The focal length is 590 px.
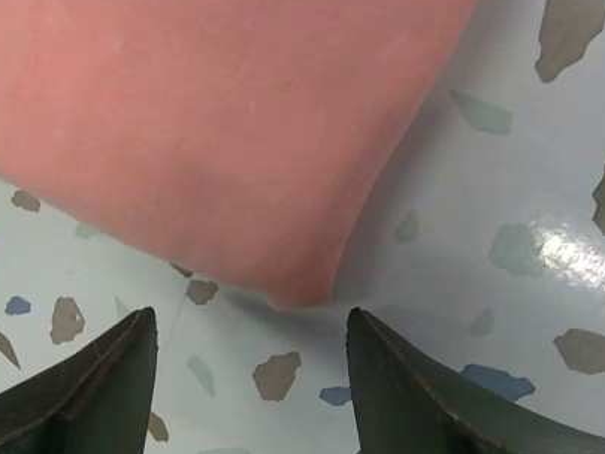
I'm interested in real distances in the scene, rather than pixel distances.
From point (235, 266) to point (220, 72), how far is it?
0.045 m

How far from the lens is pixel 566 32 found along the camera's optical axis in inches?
4.88

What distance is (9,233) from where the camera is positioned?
0.178m

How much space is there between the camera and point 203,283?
16.7cm

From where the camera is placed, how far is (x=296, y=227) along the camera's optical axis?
0.440 ft

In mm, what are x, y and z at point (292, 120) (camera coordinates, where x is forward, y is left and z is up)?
(126, 2, 23)

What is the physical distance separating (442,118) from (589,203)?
0.037 m

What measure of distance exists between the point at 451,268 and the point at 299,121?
54mm

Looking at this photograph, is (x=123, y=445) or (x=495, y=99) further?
(x=495, y=99)

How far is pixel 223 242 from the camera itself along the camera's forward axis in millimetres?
139

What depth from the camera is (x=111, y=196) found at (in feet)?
0.463

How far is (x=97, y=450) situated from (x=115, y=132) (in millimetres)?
74

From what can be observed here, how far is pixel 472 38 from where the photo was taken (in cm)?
12.8

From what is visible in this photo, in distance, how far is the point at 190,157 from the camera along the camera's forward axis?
13.3cm

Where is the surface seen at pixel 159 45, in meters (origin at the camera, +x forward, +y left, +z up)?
(0.127, 0.031, 0.039)

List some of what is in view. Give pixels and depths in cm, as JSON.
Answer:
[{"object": "shirt", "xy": [141, 66], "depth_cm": 12.9}]

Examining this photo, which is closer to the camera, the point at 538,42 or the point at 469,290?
the point at 538,42

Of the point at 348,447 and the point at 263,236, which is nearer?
the point at 263,236
